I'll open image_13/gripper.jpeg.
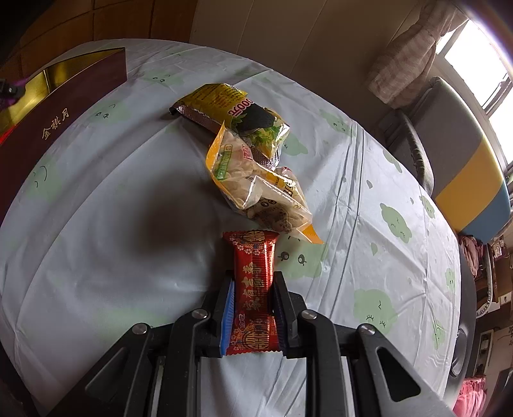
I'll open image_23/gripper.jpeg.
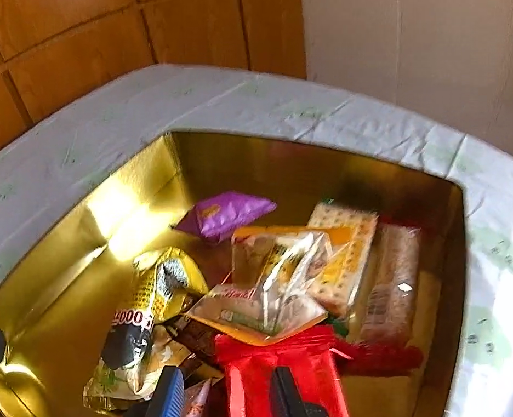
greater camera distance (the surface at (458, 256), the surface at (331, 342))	The surface at (458, 256)
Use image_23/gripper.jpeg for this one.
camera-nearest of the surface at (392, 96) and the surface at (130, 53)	The surface at (130, 53)
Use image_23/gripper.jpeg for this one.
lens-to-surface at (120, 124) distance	0.485 m
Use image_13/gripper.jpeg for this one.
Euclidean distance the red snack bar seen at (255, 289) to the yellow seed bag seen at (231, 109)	0.142 m
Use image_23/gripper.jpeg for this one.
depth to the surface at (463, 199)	0.204 m
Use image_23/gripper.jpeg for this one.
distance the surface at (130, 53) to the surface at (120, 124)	0.445 m
